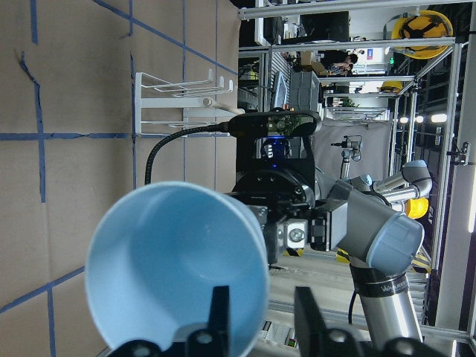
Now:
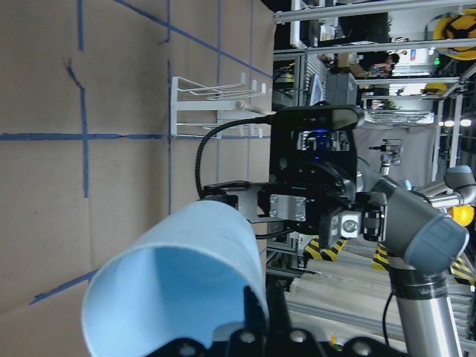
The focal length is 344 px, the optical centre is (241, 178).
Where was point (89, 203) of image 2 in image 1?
[47, 208]
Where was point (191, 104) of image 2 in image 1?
[156, 101]
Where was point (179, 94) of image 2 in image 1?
[143, 90]
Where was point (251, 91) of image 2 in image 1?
[217, 88]
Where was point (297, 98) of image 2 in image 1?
[262, 96]
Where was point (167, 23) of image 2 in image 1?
[129, 16]
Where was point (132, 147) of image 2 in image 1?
[93, 147]
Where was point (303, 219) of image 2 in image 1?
moved
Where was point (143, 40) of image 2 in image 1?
[104, 33]
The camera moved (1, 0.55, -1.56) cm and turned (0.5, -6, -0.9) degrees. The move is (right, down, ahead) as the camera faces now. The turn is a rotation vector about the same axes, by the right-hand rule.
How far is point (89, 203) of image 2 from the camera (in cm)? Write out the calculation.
Match in image 1: (47, 208)
Lens distortion: small
Without the rotation = (47, 208) rotated by (-0.5, 6, 0.9) degrees = (91, 207)
Disparity in y = 207 - 203 = 4 px, too small to triangulate
Estimated depth ~ 58.5 cm
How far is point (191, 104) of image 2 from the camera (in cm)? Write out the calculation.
Match in image 1: (156, 101)
Lens distortion: small
Without the rotation = (156, 101) rotated by (-0.5, 6, 0.9) degrees = (195, 105)
Disparity in x = 195 - 191 = 4 px, too small to triangulate
Estimated depth ~ 76.4 cm
